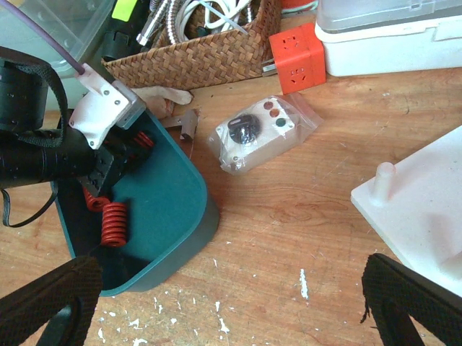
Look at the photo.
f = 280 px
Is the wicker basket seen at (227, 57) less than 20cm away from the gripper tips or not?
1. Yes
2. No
2. No
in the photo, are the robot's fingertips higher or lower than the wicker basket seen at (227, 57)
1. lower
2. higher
1. lower
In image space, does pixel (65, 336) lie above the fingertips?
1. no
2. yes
1. no
